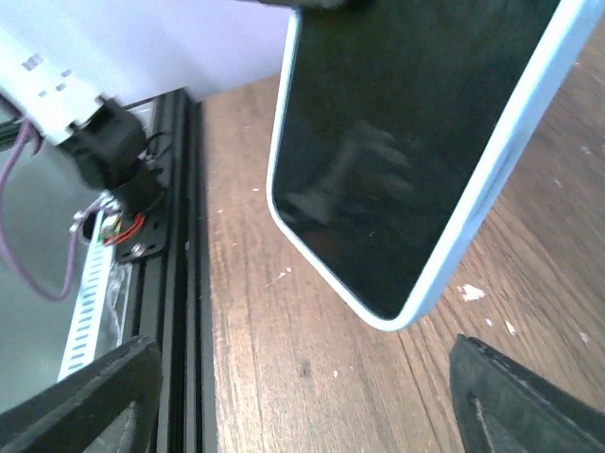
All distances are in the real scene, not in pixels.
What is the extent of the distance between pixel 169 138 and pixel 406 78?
593 mm

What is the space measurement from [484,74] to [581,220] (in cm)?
38.0

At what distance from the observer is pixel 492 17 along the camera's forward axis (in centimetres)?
6.8

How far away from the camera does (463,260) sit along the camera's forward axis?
364mm

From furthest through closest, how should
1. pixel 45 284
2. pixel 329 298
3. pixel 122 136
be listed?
pixel 45 284, pixel 122 136, pixel 329 298

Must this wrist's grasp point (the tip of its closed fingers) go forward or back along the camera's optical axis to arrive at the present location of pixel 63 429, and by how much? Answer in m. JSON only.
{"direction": "back", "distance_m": 0.038}

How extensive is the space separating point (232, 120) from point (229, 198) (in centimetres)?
18.0

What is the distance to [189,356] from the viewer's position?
0.374 m

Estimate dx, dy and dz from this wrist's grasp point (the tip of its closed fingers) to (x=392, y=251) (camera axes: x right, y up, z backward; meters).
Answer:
(0.023, 0.028, -0.003)

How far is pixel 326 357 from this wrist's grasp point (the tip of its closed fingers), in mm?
258

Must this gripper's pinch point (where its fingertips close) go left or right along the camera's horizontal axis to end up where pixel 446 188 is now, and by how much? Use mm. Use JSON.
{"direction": "right", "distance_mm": 31}

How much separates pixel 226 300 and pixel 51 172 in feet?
1.531

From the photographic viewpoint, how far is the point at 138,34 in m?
0.638

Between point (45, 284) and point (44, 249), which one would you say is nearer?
point (45, 284)

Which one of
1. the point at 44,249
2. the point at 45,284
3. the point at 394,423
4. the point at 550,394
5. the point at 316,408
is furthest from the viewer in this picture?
the point at 44,249

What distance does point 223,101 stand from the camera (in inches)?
25.73

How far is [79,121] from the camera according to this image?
0.390 m

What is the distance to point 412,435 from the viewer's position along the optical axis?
0.285m

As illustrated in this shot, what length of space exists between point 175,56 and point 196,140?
0.660 ft

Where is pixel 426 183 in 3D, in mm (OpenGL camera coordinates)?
(29, 10, -85)

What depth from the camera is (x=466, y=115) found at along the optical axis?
0.075 metres

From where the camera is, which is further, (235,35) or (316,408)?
(235,35)

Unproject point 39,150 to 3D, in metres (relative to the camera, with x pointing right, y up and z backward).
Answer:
(-0.500, 0.145, -0.697)

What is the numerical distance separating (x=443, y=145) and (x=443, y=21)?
1.00 inches

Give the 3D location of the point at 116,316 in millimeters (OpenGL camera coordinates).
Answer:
(-209, -103, -417)

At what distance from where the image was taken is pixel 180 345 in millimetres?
385

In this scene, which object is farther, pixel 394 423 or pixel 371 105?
pixel 394 423
